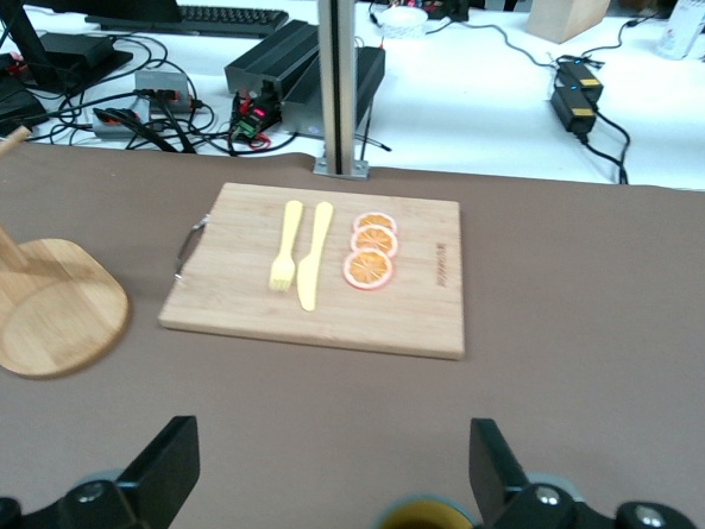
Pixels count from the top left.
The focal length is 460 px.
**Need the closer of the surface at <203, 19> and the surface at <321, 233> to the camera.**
the surface at <321, 233>

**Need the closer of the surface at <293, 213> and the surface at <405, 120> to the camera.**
the surface at <293, 213>

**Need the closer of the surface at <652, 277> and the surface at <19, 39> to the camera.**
the surface at <652, 277>

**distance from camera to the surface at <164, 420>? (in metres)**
0.440 meters

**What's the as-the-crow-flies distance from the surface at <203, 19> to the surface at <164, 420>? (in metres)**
0.960 meters

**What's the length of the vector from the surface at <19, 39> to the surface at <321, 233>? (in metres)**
0.751 meters

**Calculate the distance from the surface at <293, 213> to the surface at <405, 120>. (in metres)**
0.326 meters

